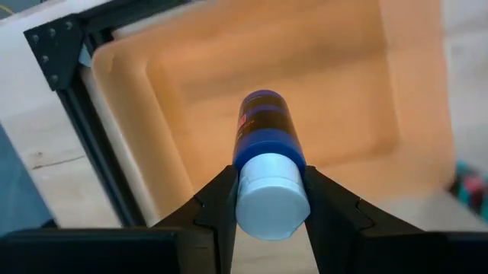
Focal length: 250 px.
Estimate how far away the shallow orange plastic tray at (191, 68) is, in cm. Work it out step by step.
Physical size ≈ 30.4 cm
Edge pixels: (112, 113), (446, 92)
Size in the image = sqrt((446 - 112)^2 + (113 - 92)^2) = 335 px
Distance from the camera = focal length * physical size / size in the image = 250 * 30.4 / 335 = 22.7 cm
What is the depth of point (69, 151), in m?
0.302
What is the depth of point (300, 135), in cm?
26.0
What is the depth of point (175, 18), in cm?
23.8
